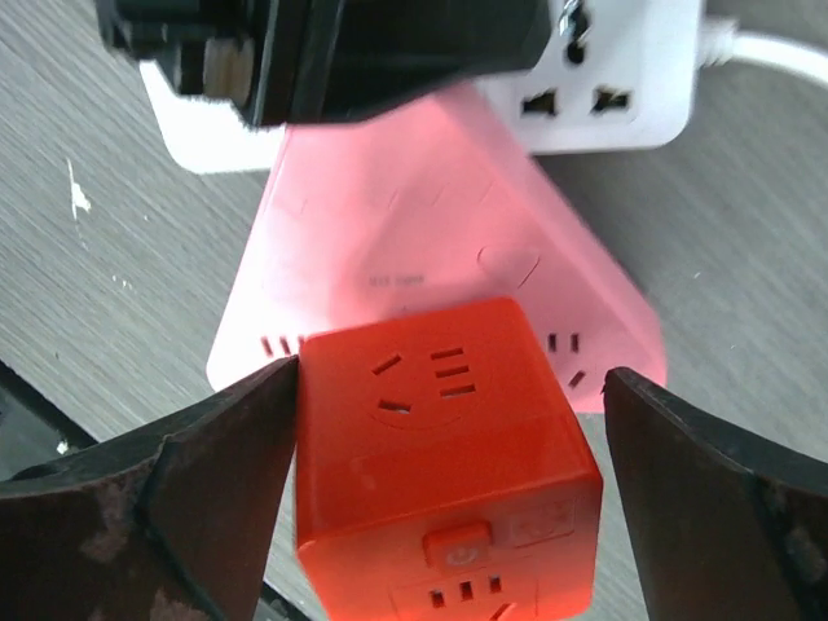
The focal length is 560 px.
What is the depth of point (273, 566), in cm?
27.8
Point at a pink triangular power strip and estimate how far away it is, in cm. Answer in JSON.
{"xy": [417, 220], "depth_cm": 14.3}
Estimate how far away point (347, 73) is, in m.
0.101
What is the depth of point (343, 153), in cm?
13.7
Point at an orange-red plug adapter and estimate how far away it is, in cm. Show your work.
Location: (450, 478)
Opposite edges: (296, 459), (593, 459)
Size in pixels = 593 - 296 = 297 px
Actual size ≈ 6.0 cm
Depth = focal length * actual size / size in pixels = 560 * 6.0 / 297 = 11.3 cm
